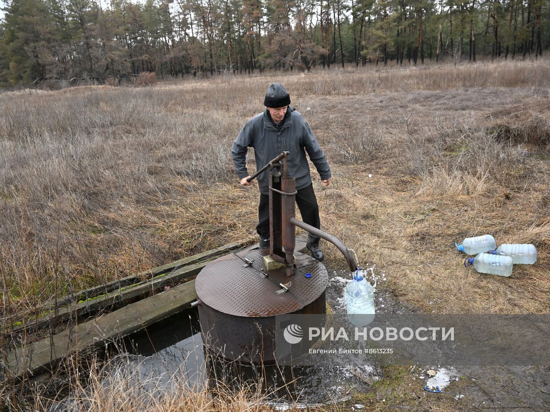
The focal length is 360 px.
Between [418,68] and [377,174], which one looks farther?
[418,68]

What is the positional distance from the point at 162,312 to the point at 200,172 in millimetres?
3856

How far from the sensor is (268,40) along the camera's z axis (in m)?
47.4

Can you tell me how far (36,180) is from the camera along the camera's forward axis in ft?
19.3

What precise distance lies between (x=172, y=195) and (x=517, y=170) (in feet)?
17.3

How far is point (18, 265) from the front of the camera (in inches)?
135

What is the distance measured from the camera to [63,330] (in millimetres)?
2956

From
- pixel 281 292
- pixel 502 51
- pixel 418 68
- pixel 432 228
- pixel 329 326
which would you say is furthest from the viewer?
pixel 502 51

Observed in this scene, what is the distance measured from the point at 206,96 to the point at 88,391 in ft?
51.5

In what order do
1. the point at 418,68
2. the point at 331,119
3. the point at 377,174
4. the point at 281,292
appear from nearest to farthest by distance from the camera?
the point at 281,292 → the point at 377,174 → the point at 331,119 → the point at 418,68

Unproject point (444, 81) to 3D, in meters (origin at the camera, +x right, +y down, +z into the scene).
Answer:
(7.35, -5.40, 15.67)

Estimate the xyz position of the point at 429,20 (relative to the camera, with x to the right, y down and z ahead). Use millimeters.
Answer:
(17500, -21088, 41068)

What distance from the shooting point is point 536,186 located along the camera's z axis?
16.1 feet

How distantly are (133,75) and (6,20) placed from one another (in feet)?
52.1

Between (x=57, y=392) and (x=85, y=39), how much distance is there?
47371mm

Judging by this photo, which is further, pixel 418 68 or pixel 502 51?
pixel 502 51

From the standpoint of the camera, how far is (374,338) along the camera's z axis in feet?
9.60

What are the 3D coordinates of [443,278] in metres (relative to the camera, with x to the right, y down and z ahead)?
(1.65, 0.71, 3.54)

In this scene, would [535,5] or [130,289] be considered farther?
[535,5]

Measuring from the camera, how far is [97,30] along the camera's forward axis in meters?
40.6

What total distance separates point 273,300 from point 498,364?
1.64 metres

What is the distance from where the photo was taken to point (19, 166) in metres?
6.89

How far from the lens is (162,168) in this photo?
6.94 m
